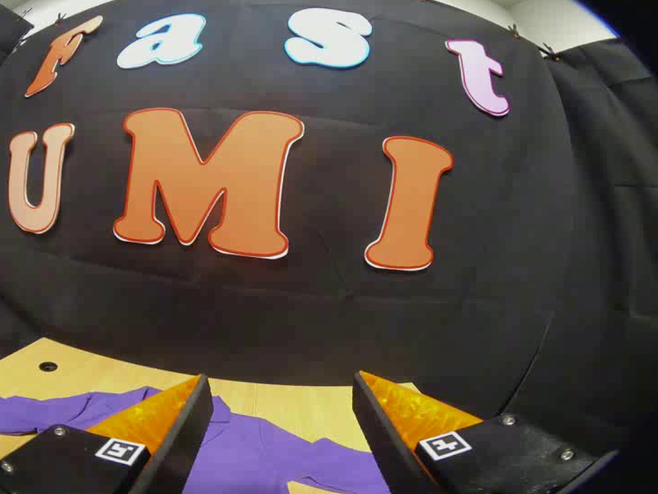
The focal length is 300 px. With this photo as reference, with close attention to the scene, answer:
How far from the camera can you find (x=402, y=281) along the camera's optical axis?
1.962 ft

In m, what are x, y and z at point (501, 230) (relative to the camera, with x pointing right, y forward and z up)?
(0.411, 0.604, 0.046)

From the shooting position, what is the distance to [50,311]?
1.597 feet

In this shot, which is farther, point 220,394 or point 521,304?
point 521,304

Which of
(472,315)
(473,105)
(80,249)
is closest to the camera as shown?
(80,249)

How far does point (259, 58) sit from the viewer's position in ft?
1.40

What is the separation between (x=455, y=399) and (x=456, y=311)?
38.6 cm

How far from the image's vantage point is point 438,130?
20.22 inches

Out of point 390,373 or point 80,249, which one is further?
point 390,373

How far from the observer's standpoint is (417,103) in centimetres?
49.6

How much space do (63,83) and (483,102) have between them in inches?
37.76

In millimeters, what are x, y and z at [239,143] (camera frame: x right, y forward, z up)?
(-148, 457, 205)

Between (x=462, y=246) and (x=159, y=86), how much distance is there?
0.72m

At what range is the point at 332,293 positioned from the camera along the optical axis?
583mm

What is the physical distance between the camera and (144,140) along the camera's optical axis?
42.5 cm

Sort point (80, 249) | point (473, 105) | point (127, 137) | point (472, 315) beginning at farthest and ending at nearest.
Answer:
1. point (472, 315)
2. point (473, 105)
3. point (80, 249)
4. point (127, 137)

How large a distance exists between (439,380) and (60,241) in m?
1.08

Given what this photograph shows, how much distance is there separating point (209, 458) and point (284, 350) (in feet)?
1.08

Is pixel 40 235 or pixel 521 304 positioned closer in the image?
pixel 40 235

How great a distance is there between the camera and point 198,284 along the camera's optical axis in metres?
0.53

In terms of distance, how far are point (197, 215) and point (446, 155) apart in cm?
49.3

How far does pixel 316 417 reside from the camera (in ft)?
1.80

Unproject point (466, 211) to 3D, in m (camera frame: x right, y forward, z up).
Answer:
(0.297, 0.572, 0.086)
